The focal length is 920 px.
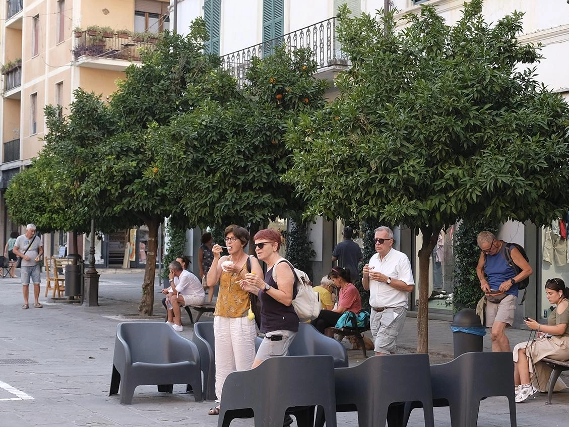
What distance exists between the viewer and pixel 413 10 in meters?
17.3

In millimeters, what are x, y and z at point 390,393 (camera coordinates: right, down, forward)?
(786, 1337, 6869)

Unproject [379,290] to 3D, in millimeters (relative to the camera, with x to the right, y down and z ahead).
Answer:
(1017, 823, 9923)

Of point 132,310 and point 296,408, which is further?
point 132,310

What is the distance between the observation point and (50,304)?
21183 mm

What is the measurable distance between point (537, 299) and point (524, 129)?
273 inches

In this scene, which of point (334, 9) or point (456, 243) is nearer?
point (456, 243)

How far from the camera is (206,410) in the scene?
8.48 metres

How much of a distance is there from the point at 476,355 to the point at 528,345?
2396 mm

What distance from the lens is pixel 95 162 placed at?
17375mm

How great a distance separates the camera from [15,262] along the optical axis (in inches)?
1460

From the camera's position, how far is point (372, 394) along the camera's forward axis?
6865 mm

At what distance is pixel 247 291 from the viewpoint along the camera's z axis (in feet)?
25.6

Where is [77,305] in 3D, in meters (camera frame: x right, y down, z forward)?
(-4.79, 2.13, 21.23)

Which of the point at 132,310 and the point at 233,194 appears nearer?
the point at 233,194

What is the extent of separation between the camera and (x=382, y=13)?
38.8 feet

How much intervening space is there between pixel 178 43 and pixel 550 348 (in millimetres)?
10902

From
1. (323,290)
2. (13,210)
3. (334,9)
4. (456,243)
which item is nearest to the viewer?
(323,290)

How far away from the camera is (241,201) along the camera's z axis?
14.7 m

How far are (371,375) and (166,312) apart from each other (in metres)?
12.6

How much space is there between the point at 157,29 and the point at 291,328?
3192 cm

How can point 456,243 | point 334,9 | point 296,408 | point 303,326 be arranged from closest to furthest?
point 296,408 < point 303,326 < point 456,243 < point 334,9

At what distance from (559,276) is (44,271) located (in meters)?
26.4
